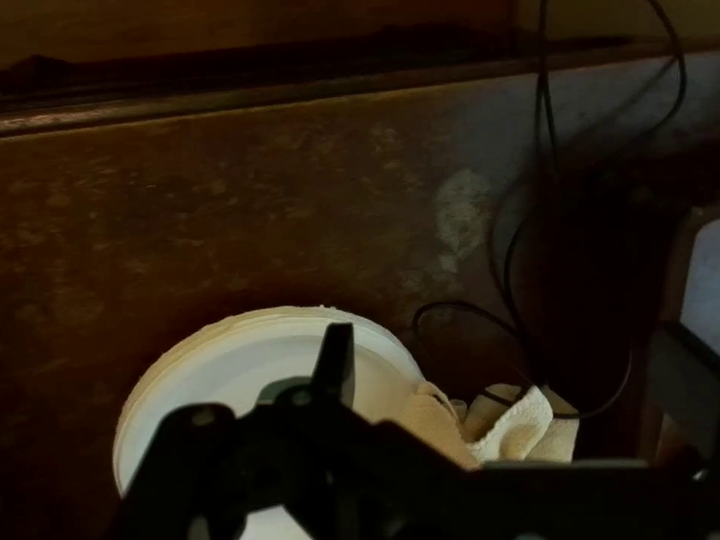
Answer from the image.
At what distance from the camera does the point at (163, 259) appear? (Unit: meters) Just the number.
0.410

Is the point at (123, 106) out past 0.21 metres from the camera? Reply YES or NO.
YES

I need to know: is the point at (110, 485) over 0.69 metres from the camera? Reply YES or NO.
NO

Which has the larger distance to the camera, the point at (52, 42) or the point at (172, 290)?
point at (52, 42)

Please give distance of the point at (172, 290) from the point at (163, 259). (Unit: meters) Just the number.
0.025

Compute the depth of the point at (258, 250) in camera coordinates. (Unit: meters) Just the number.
0.424

